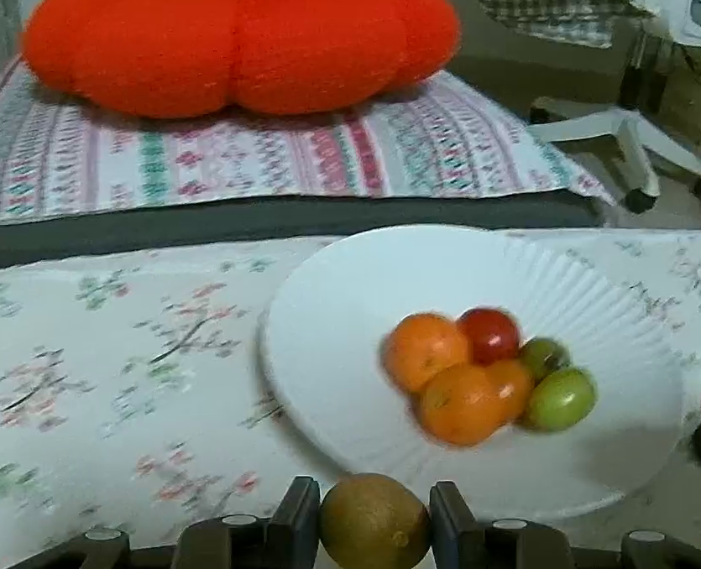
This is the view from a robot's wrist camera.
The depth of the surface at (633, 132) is 136.5 cm.
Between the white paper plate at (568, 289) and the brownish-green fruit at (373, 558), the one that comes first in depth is the brownish-green fruit.
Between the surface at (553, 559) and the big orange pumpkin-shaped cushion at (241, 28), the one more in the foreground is the surface at (553, 559).
